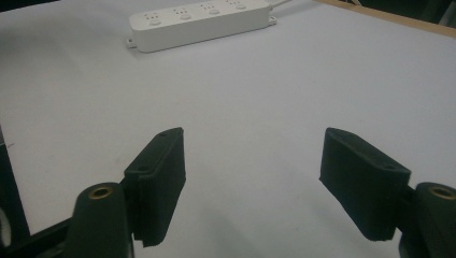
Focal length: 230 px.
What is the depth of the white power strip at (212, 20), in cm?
32.8
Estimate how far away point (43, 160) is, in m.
0.19
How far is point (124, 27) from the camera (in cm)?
38.2
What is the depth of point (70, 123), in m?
0.22
